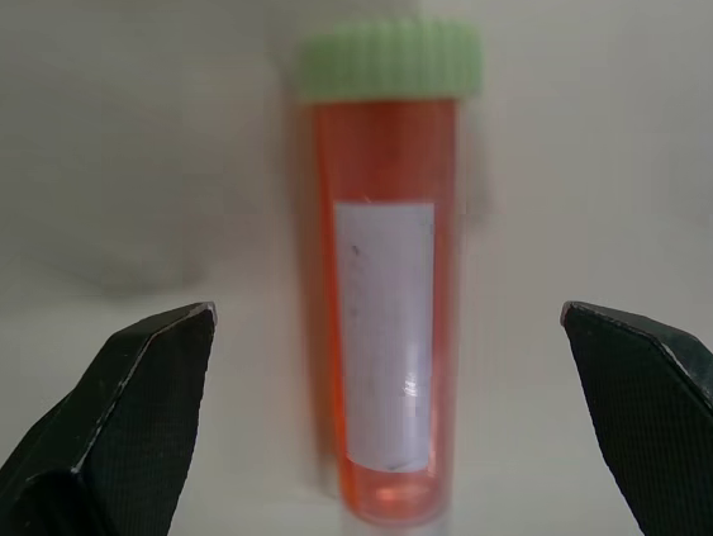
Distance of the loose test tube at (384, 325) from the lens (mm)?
~103 mm
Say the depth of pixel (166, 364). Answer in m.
~0.076 m
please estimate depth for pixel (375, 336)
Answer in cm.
~10.5 cm
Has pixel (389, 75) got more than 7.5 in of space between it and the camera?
no
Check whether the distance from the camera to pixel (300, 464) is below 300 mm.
yes
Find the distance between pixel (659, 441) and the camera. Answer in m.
~0.071 m
